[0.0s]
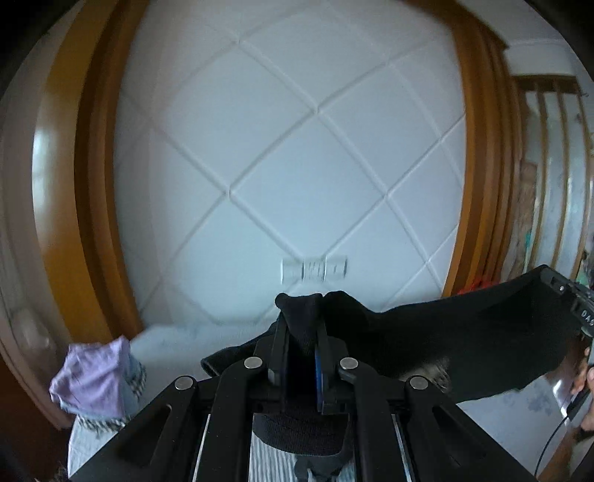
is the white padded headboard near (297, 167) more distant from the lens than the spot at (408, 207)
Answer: No
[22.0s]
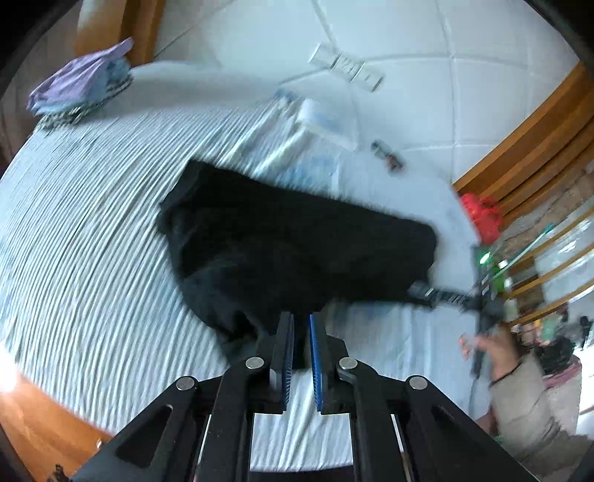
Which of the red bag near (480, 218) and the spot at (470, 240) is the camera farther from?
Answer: The red bag near (480, 218)
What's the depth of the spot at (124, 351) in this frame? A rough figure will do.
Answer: ~18 cm
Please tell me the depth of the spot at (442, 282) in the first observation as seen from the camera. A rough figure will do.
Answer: ~108 cm
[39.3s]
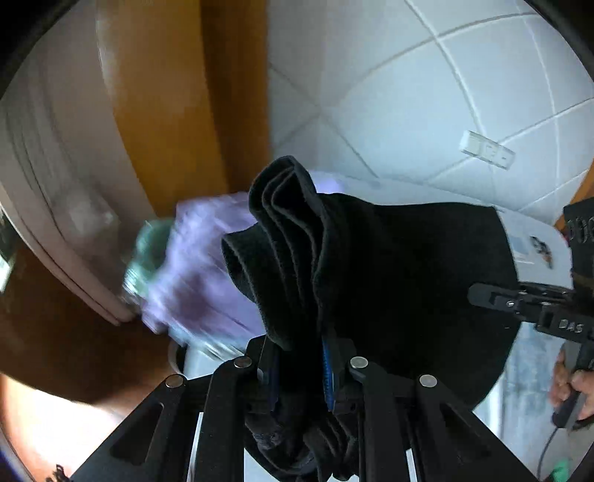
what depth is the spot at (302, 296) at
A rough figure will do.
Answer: ~11 cm
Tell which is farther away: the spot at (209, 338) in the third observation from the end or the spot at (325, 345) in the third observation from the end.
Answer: The spot at (209, 338) in the third observation from the end
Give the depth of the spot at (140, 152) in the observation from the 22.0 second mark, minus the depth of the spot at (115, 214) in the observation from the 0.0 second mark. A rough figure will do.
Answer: -35 cm
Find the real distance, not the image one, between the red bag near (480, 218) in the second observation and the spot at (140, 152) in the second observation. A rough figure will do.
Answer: ~112 cm
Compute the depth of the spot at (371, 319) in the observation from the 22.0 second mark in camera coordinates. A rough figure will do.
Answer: ~32 cm
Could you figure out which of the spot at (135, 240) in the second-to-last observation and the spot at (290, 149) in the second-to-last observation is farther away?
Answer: The spot at (290, 149) in the second-to-last observation
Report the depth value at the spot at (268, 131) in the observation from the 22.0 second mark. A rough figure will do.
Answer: ~43 cm
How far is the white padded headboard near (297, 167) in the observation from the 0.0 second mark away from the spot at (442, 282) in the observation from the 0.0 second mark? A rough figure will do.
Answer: ~96 cm
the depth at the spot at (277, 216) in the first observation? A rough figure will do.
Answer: ~79 cm
